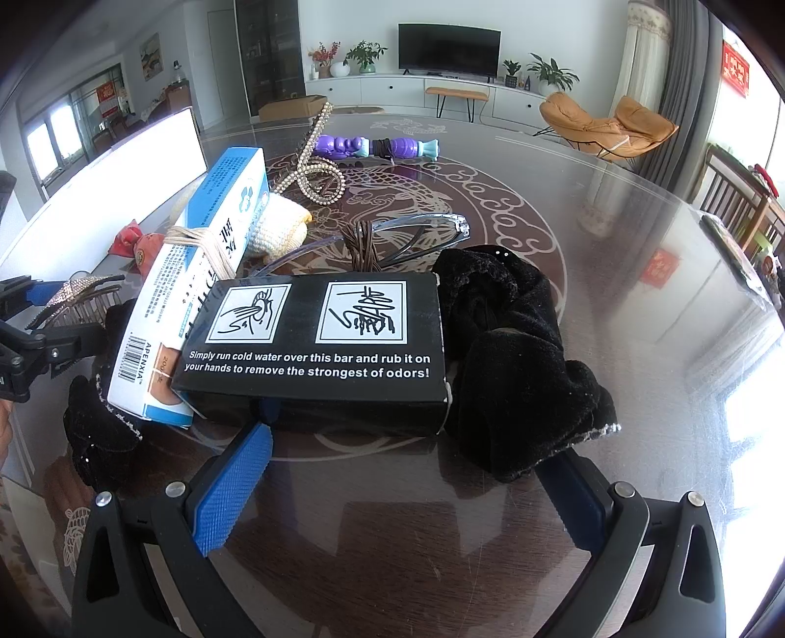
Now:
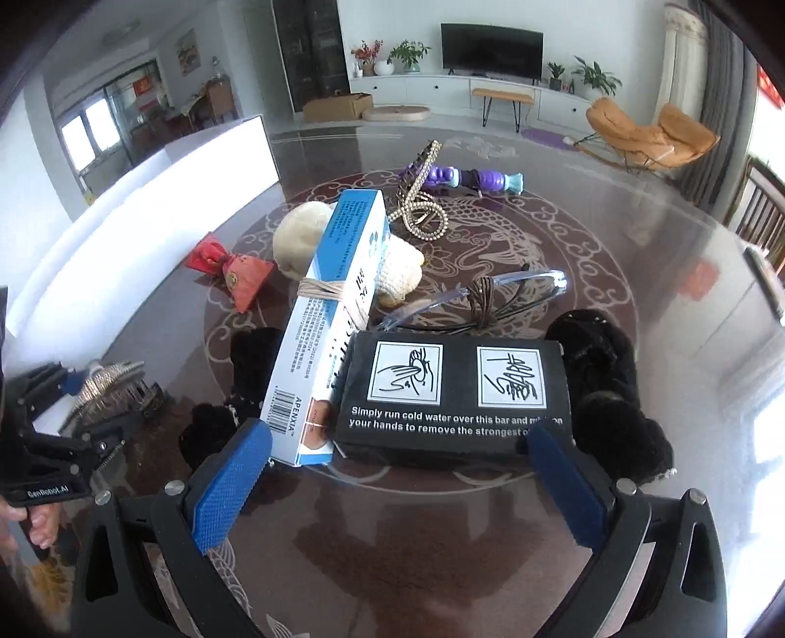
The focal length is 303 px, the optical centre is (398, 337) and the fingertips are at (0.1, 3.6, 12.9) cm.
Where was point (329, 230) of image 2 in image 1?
[205, 183]
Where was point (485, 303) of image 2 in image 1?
[362, 247]
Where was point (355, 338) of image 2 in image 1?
[214, 288]
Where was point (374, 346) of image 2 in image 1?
[226, 292]
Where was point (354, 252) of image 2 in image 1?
[222, 201]
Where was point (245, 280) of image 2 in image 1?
[150, 256]
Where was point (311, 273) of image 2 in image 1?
[180, 221]
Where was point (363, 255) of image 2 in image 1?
[232, 207]
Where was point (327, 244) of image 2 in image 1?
[199, 195]
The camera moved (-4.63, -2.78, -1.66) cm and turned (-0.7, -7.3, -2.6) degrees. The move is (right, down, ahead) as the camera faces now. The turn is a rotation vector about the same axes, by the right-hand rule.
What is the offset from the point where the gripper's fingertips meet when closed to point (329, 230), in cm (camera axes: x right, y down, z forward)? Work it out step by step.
Same point in image 1: (205, 183)
Lens distortion: too large to triangulate
Depth by eye ≈ 14.4 cm
Right of the camera ≈ -3.5 cm
Down from the camera ≈ -5.4 cm
Offset = (right, down, depth) - fingertips = (-3.5, -5.4, 14.4) - (0.1, 3.6, 12.9) = (-3.6, -9.0, 1.5) cm
If I closed now, would that point be between the fingertips? no
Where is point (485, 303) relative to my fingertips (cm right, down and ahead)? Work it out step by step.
Same point in image 1: (362, 247)
Lens distortion: small
With the camera's turn undone = (362, 247) rotated by (0.7, 7.3, 2.6) degrees = (405, 243)
Shift in x = 405 - 485 = -80 px
Pixels from centre = 405 - 398 = 7 px
Depth = (focal length * move right - pixels from centre * move ahead) / shift = (303 * (-4.63) - 7 * (-1.66)) / (-80) = (-1402.89 - (-11.62)) / (-80) = -1391.27 / (-80) = 17.4 cm
Right of the camera ≈ 5.2 cm
Down from the camera ≈ -2.0 cm
Offset = (right, down, depth) - fingertips = (5.2, -2.0, 17.4) - (0.1, 3.6, 12.9) = (5.1, -5.6, 4.5) cm
If I closed now, would that point be between the fingertips? no
